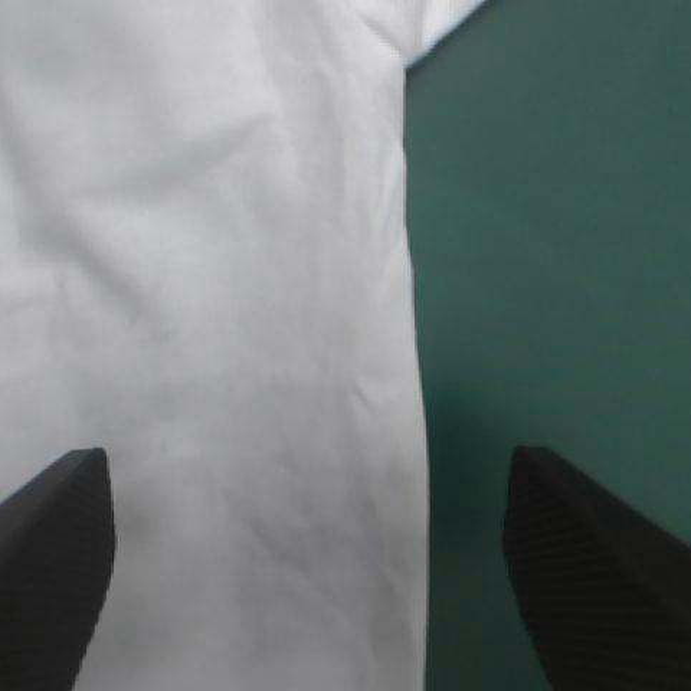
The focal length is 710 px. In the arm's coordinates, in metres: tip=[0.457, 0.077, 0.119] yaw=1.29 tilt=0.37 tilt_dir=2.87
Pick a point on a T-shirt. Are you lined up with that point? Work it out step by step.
T-shirt: pixel (123, 233)
Spot straight below the gripper: (302, 462)
Error right in the image ≈ -0.039 m
Error up in the image ≈ 0.048 m
Image right, in the arm's axes = (cos(yaw), sin(yaw)) = (cos(1.29), sin(1.29)) = (0.277, 0.961)
Image up, in the arm's axes = (-sin(yaw), cos(yaw)) = (-0.961, 0.277)
Move = error right × image right + error up × image up = -0.039 × (0.277, 0.961) + 0.048 × (-0.961, 0.277) = (-0.057, -0.024) m
Target = tip + move = (0.457, 0.077) + (-0.057, -0.024) = (0.400, 0.053) m
Length of the move = √((-0.057)² + (-0.024)²) = 0.062 m
Lined up (within 0.02 m)? 0.062 ≥ 0.02, so no
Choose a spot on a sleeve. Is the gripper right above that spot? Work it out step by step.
Sleeve: pixel (411, 25)
Spot straight below the gripper: (302, 462)
Error right in the image ≈ 0.021 m
Error up in the image ≈ 0.094 m
Image right, in the arm's axes = (cos(yaw), sin(yaw)) = (cos(1.29), sin(1.29)) = (0.277, 0.961)
Image up, in the arm's axes = (-sin(yaw), cos(yaw)) = (-0.961, 0.277)
Move = error right × image right + error up × image up = 0.021 × (0.277, 0.961) + 0.094 × (-0.961, 0.277) = (-0.085, 0.046) m
Target = tip + move = (0.457, 0.077) + (-0.085, 0.046) = (0.372, 0.123) m
Length of the move = √((-0.085)² + 0.046²) = 0.097 m
Lined up (within 0.02 m)? 0.097 ≥ 0.02, so no
